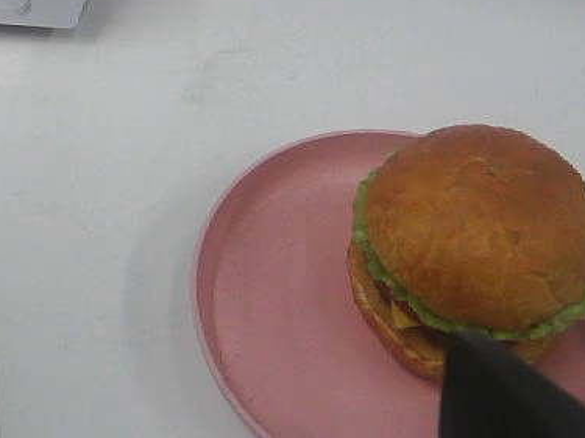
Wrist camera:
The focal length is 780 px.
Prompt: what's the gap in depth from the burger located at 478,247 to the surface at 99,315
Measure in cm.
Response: 6.4 cm

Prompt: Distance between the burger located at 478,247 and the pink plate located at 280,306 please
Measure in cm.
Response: 11.5 cm

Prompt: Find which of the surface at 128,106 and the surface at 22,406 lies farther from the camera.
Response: The surface at 128,106

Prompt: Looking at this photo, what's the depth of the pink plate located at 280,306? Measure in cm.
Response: 40.7 cm

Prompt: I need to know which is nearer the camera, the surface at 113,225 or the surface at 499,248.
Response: The surface at 499,248

